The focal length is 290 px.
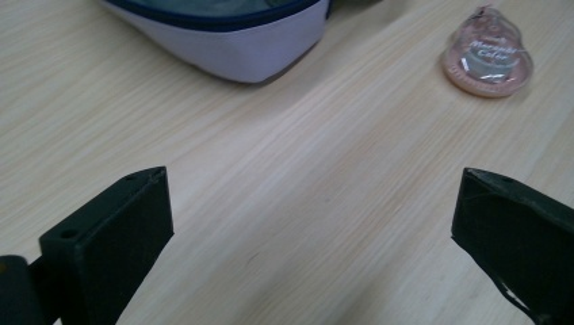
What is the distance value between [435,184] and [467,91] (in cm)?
7.8

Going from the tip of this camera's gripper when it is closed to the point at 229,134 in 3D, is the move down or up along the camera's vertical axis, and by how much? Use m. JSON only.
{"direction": "up", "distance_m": 0.024}

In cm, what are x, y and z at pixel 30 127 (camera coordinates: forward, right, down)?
(18.4, -16.2, -2.2)

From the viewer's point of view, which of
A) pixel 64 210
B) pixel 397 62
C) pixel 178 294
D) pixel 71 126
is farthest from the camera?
pixel 397 62

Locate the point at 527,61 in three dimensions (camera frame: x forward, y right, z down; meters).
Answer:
(0.191, 0.158, -0.066)

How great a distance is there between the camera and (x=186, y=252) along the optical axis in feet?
0.467

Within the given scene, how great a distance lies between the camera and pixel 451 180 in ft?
0.523

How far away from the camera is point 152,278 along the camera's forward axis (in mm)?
136

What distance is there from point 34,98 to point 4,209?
8.3cm

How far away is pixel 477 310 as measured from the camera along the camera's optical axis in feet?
0.417

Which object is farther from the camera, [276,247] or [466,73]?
[466,73]

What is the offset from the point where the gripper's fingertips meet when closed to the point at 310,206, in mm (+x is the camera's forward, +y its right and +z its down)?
(40, 3, 15)

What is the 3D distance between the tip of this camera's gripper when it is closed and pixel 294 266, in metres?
0.048

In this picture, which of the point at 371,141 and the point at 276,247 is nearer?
the point at 276,247

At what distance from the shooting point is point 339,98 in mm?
192

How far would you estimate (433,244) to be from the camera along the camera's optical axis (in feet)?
0.466

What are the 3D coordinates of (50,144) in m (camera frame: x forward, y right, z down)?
(0.177, -0.144, -0.011)

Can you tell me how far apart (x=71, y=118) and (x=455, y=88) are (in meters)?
0.252

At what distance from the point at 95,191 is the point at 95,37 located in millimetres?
142

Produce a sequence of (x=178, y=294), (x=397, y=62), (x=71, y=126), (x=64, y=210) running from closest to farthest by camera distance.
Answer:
(x=178, y=294)
(x=64, y=210)
(x=71, y=126)
(x=397, y=62)

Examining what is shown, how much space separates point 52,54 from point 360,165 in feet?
0.787

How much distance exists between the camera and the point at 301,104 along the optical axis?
0.622 ft

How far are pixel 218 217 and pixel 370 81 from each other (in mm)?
132

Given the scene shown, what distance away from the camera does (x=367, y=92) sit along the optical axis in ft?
0.636

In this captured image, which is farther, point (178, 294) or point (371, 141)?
point (371, 141)

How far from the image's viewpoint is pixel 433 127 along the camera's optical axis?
17.8 centimetres

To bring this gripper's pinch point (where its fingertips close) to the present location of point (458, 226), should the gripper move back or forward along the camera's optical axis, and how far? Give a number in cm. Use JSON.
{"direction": "back", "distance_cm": 2.8}
